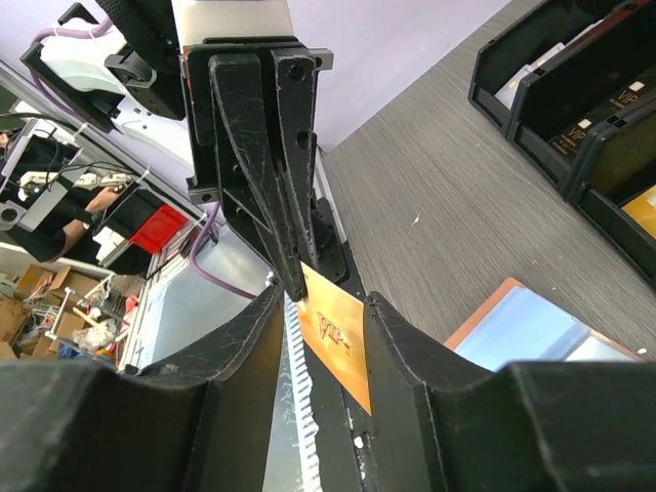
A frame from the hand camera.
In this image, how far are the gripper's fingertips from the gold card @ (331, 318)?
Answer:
Roughly 1.4 in
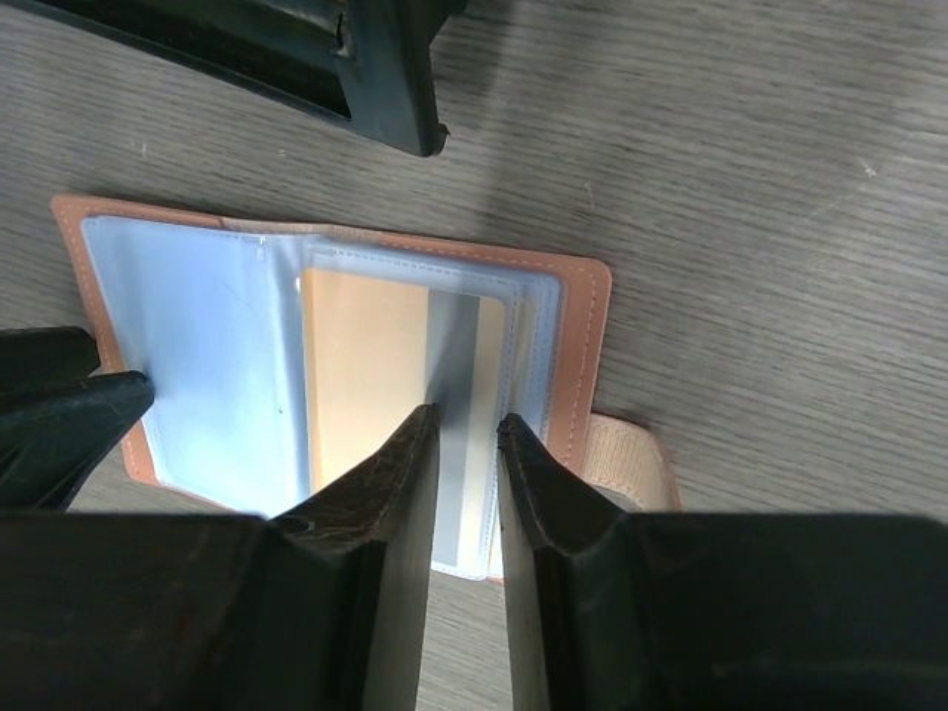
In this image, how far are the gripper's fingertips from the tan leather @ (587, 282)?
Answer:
Roughly 1.9 in
